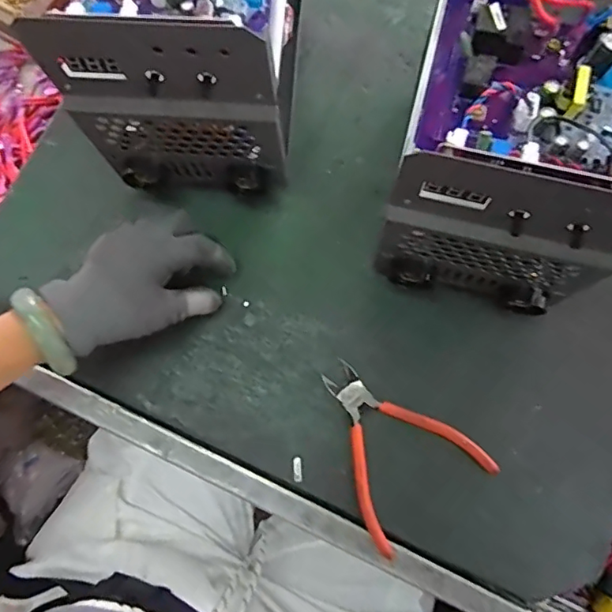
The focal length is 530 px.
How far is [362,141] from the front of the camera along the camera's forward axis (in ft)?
1.614

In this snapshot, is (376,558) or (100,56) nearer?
(100,56)

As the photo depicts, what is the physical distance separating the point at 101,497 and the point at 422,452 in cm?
31.9

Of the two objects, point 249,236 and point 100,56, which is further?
point 249,236

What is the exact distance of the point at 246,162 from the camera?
428 mm

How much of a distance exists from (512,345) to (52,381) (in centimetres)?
38.9

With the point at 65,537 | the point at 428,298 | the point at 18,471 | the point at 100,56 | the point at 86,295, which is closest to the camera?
the point at 100,56

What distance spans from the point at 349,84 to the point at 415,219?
0.225 metres

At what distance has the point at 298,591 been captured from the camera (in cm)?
52.1

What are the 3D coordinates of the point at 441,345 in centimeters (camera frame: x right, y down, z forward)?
(11.2, 3.3, 44.2)

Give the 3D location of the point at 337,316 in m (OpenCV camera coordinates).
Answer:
(0.027, 0.009, 0.458)

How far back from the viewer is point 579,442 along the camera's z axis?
1.396 ft

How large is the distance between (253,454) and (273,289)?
0.140 m

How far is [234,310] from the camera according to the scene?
0.466 metres

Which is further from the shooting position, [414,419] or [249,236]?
[249,236]

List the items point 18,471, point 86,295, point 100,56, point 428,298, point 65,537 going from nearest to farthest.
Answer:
point 100,56 → point 86,295 → point 428,298 → point 65,537 → point 18,471

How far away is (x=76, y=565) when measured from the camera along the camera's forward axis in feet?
1.580

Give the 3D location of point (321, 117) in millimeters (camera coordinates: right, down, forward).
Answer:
(14, -176, 500)

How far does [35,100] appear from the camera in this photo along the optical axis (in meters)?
0.597

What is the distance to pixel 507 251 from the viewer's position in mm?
354

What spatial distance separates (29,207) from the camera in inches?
20.27

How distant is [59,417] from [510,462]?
1.022m

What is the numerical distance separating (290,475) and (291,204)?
23.4 centimetres
